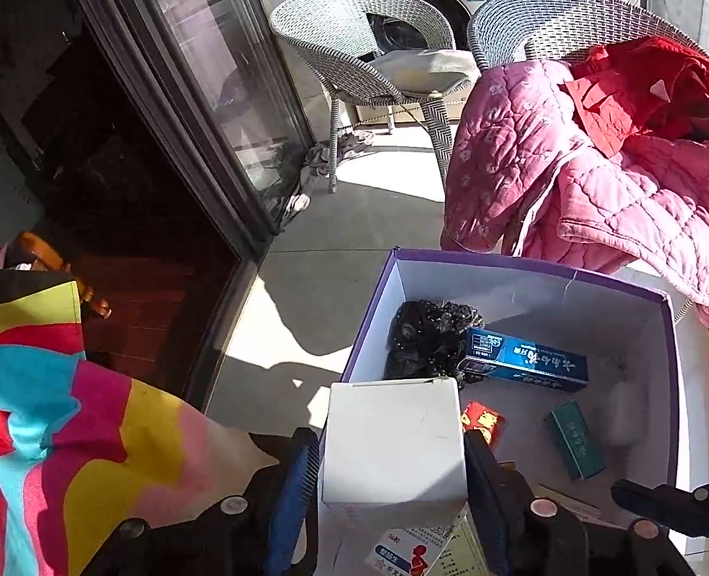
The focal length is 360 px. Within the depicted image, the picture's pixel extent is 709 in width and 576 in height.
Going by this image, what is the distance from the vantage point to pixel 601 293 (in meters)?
0.25

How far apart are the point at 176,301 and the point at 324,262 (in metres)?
0.57

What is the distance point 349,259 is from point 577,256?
723mm

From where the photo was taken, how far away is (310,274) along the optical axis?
1.11m

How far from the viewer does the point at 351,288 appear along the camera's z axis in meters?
1.04

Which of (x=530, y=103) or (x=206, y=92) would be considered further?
(x=206, y=92)

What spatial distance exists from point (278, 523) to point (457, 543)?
0.698 ft

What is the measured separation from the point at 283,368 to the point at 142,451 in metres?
0.80

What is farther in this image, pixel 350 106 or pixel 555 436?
pixel 350 106

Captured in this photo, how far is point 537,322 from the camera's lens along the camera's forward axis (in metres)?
0.32

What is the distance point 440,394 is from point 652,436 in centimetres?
23.7

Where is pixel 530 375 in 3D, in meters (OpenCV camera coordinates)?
(0.153, 0.073, 0.283)

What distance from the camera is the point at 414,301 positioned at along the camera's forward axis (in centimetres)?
35.0

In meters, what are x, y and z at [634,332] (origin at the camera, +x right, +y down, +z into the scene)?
(0.249, 0.030, 0.253)

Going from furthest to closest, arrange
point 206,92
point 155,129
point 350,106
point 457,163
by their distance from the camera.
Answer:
point 350,106 → point 206,92 → point 155,129 → point 457,163

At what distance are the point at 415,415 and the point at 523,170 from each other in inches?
19.46

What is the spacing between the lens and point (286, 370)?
92.8 centimetres

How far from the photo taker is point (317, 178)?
1.38m

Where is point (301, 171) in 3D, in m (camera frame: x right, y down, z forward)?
(-0.220, -0.477, 1.422)

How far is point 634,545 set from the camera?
45mm

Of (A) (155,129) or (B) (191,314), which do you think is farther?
(B) (191,314)

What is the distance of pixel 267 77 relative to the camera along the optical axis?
1203mm

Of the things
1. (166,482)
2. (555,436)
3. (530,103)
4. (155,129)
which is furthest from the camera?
(155,129)
